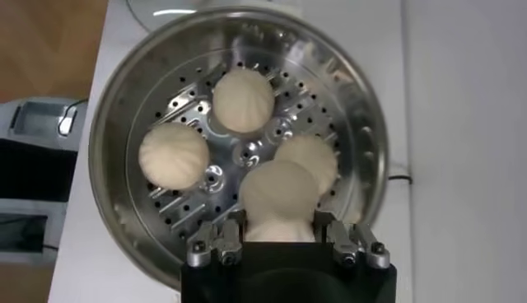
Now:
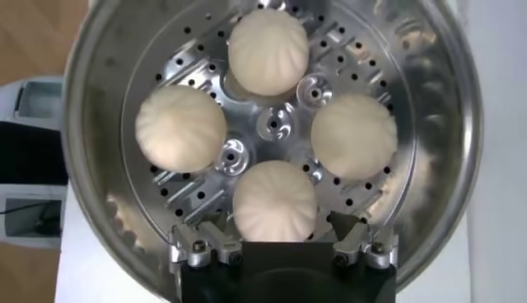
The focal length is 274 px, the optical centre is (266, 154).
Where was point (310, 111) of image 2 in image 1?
[274, 145]
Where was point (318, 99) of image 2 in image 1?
[280, 136]
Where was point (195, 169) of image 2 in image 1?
[184, 187]
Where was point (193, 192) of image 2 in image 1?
[180, 205]
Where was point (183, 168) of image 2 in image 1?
[175, 186]
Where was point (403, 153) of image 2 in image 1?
[345, 180]
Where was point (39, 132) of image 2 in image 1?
[34, 149]
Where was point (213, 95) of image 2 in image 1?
[200, 130]
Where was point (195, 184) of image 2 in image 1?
[182, 199]
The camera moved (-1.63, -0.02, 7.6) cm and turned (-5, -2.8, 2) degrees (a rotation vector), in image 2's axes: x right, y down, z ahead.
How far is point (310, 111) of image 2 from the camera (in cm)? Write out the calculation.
In image 1: (274, 145)
Lens distortion: small
With the camera's turn undone = (274, 145) rotated by (5, 2.8, -2) degrees = (287, 120)
Parallax in x = 287 − 310 = -23 px
Pixels from centre = 287 − 266 = 21 px
Depth = (focal length × move right − pixels from centre × move ahead) ÷ parallax = (274 × (-1.63) − 21 × 7.6) ÷ (-23) = (-446.62 − 159.6) ÷ (-23) = -606.22 ÷ (-23) = 26.4 cm
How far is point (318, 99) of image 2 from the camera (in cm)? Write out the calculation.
In image 1: (280, 136)
Lens distortion: small
With the camera's turn undone = (280, 136) rotated by (5, 2.8, -2) degrees = (293, 111)
Parallax in x = 293 − 318 = -25 px
Pixels from centre = 293 − 266 = 27 px
Depth = (focal length × move right − pixels from centre × move ahead) ÷ parallax = (274 × (-1.63) − 27 × 7.6) ÷ (-25) = (-446.62 − 205.2) ÷ (-25) = -651.82 ÷ (-25) = 26.1 cm
